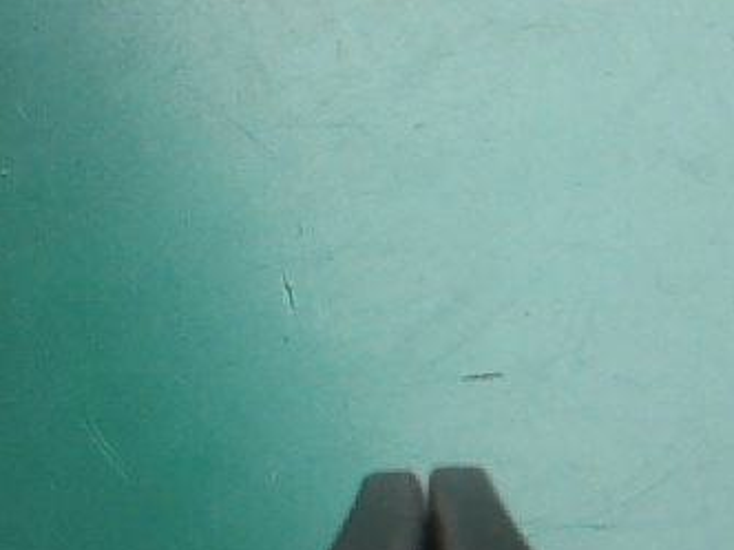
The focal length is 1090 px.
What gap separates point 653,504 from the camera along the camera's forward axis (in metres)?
0.23

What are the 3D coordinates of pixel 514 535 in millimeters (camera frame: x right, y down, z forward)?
(13, 24, 99)

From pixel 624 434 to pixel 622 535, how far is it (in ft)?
0.07

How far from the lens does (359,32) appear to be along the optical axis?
287 millimetres

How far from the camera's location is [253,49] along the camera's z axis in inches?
11.38

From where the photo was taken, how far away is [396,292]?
25.6cm

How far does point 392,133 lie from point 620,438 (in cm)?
9.4

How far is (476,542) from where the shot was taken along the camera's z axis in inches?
3.82

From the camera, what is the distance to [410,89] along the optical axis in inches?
10.94

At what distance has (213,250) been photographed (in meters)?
0.27

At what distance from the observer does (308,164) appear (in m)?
0.27

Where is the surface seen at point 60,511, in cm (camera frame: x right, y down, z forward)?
(-6.7, 5.2, 24.4)

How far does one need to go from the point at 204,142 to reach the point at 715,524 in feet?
0.50

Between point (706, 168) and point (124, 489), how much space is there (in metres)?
0.15

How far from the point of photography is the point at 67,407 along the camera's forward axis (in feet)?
0.83

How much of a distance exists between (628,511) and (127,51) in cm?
17.4

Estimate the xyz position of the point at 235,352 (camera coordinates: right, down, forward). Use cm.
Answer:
(-3.0, 1.8, 25.4)

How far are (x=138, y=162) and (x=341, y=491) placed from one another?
101 millimetres
